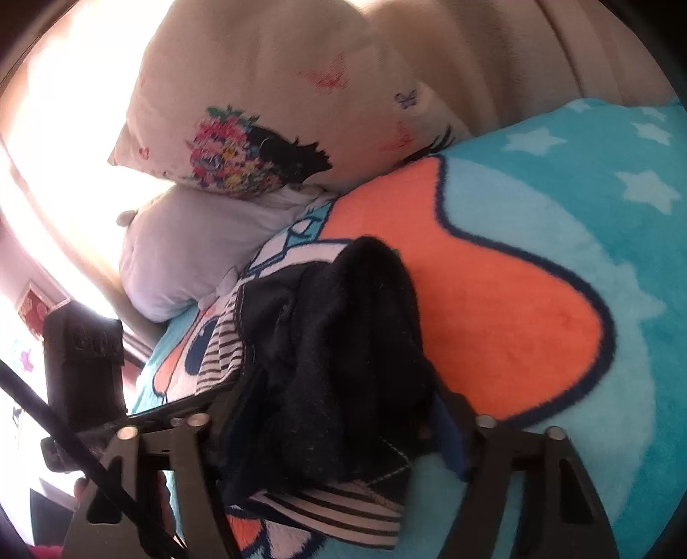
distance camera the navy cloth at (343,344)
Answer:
Roughly 97mm.
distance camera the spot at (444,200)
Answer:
Roughly 181mm.
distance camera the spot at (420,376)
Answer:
Roughly 95mm.
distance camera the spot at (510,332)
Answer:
Roughly 101mm.
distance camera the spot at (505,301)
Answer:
Roughly 111mm.
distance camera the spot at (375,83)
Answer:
Roughly 168mm.
